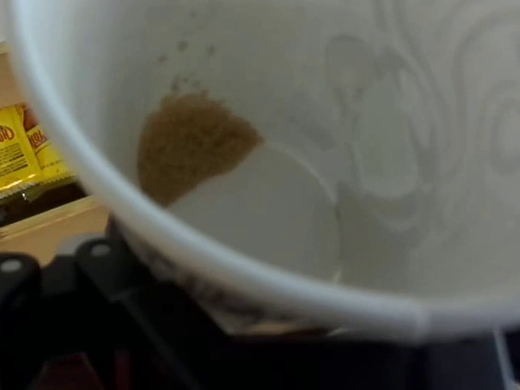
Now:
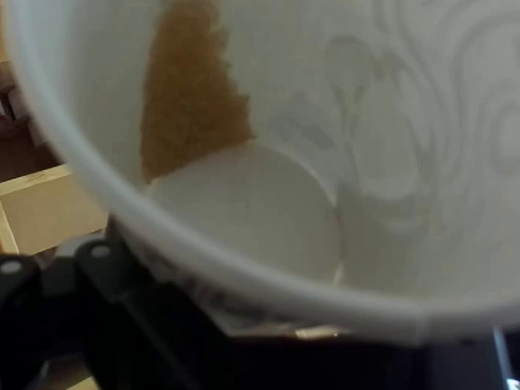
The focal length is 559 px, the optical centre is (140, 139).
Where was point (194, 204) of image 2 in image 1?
[271, 117]
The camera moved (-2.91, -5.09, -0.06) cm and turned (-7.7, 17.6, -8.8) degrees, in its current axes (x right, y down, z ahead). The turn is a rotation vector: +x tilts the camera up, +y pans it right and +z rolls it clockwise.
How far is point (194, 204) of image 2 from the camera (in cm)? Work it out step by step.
In image 1: (271, 117)
Lens distortion: small
Corrected for the turn = (271, 117) rotated by (7.7, -17.6, 8.8) degrees = (105, 49)
Disparity in y = 49 - 204 = -155 px
Pixels from centre = 49 - 139 = -90 px
Depth = (focal length × move down - pixels from centre × move ahead) / disparity = (559 × (-5.09) - (-90) × (-0.06)) / (-155) = (-2845.31 - 5.4) / (-155) = -2850.71 / (-155) = 18.4 cm
